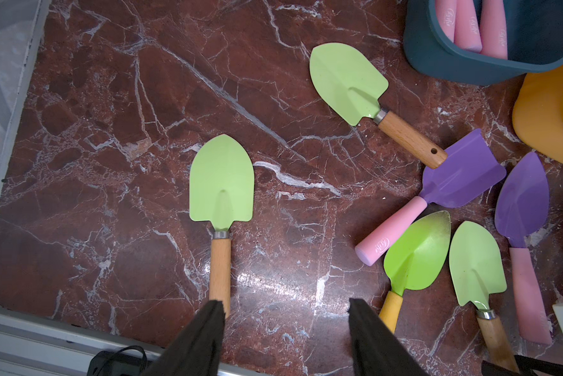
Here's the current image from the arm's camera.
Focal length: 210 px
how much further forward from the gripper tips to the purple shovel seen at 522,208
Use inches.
Around 7 inches forward.
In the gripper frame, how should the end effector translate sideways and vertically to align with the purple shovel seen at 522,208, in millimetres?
Go 308 millimetres right and 57 millimetres down.
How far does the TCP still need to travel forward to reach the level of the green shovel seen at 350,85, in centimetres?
23 centimetres or so.
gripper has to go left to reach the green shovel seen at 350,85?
No
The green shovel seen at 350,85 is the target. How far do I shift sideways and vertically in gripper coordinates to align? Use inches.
It's 3 inches right and 3 inches up.
